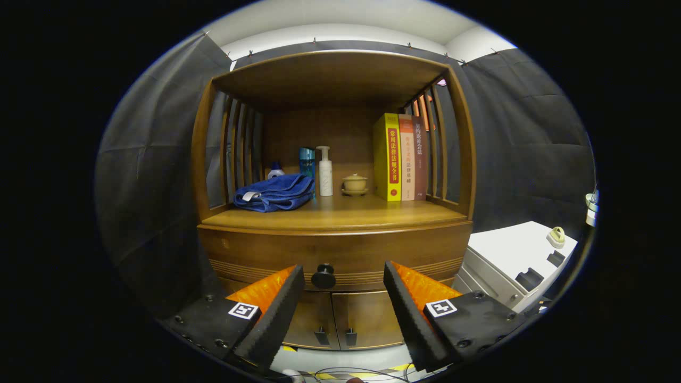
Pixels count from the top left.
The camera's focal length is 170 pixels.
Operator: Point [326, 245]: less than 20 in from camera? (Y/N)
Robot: Y
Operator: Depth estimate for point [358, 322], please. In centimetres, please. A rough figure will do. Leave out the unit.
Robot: 30
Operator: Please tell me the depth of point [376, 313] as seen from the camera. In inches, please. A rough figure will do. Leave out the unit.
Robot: 12
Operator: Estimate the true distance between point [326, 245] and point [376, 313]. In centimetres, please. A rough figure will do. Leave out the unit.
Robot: 23
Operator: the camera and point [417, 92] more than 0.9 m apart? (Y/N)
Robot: N
